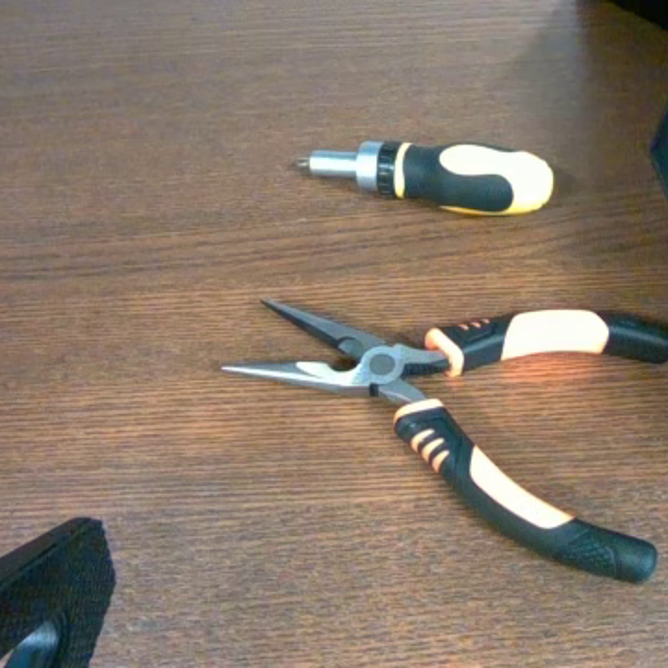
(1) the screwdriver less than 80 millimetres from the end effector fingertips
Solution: No
